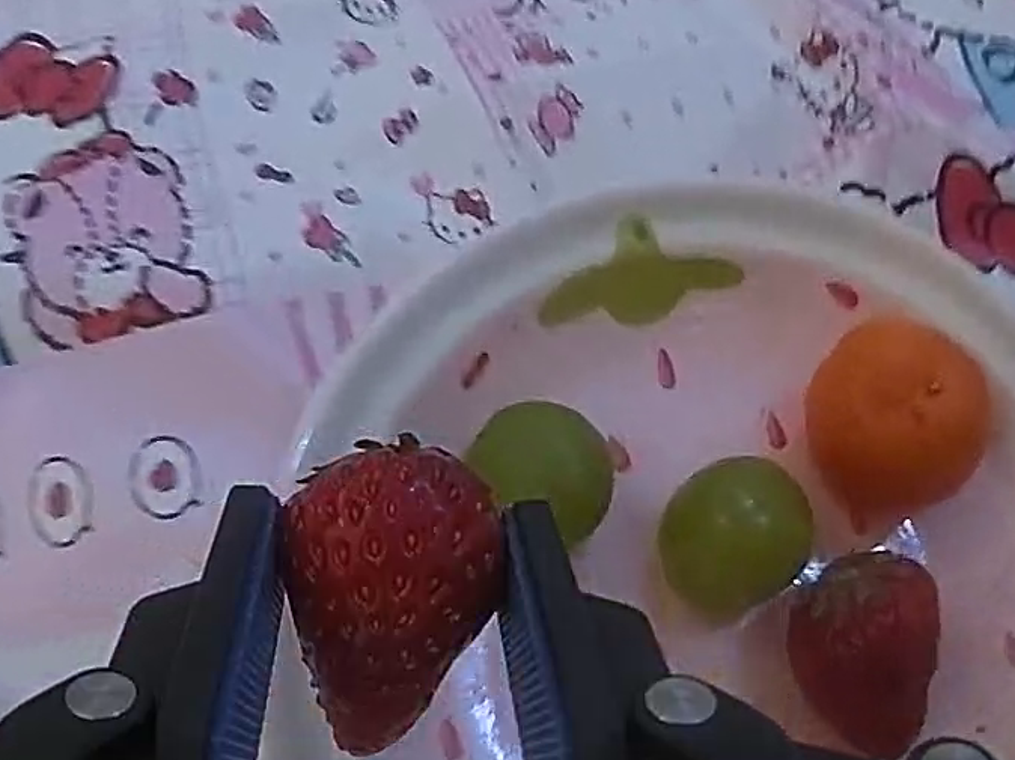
Suppose the orange fruit at (895, 411) gets bumped leftward in the photo. Does that move it toward the centre?
A. no
B. yes
B. yes
An arrow in the image starts at the strawberry at (390, 583) and ends at the orange fruit at (895, 411). Ignoring vertical movement, which way does it point, right or left?
A. left
B. right
B. right
Subtracting the camera distance of the orange fruit at (895, 411) from that of the strawberry at (390, 583), is the result positive or negative?
A. negative
B. positive
A. negative
